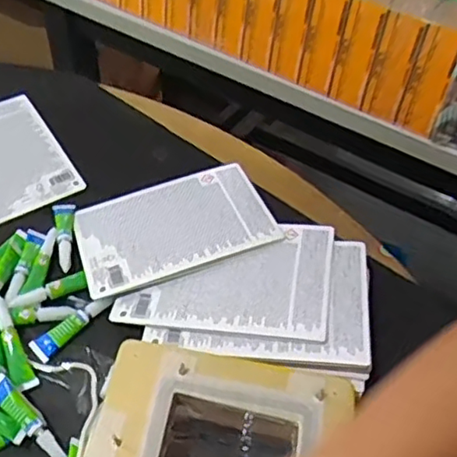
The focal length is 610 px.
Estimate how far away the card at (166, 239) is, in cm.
55.0
